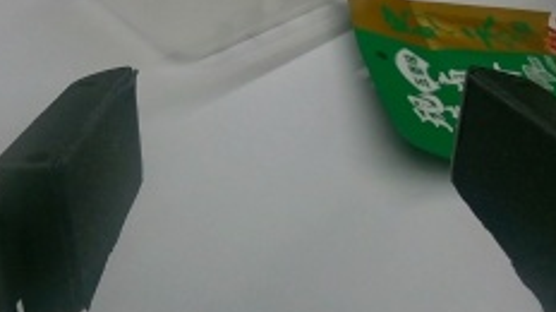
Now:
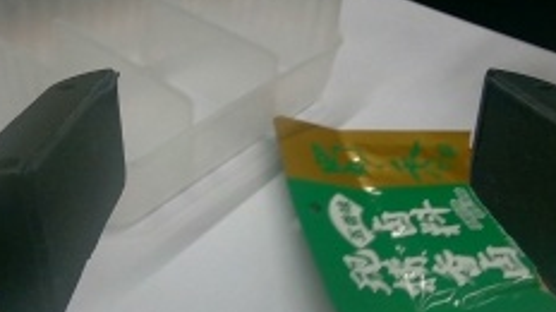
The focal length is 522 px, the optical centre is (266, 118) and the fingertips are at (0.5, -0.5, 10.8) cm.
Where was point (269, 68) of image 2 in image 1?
out of view
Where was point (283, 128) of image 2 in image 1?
out of view
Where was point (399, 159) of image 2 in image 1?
[470, 28]
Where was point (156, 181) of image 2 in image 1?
[226, 14]
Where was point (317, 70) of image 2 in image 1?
out of view
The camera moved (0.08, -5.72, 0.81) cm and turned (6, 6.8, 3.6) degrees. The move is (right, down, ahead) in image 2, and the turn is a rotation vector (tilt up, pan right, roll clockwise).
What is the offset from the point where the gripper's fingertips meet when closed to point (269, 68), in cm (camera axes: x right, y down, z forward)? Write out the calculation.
Match in image 1: out of view, so can't triangulate
Depth ≈ 32.8 cm
Right of the camera = (x - centre x) * depth / focal length = (269 - 266) * 32.8 / 522 = 0.2 cm
Down from the camera = (y - centre y) * depth / focal length = (68 - 118) * 32.8 / 522 = -3.1 cm
From the fingertips = (right, down, depth) - fingertips = (0.2, -3.1, 32.8) - (0.5, -0.5, 10.8) = (-0.3, -2.6, 22.0) cm
Would closing now pinch that exact spot? no
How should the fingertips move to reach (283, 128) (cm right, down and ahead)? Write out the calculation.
Match in image 1: out of view, so can't triangulate
Depth ≈ 33.9 cm
Right of the camera = (x - centre x) * depth / focal length = (283 - 266) * 33.9 / 522 = 1.1 cm
Down from the camera = (y - centre y) * depth / focal length = (128 - 118) * 33.9 / 522 = 0.6 cm
From the fingertips = (right, down, depth) - fingertips = (1.1, 0.6, 33.9) - (0.5, -0.5, 10.8) = (0.6, 1.1, 23.1) cm
Would closing now pinch that exact spot? no
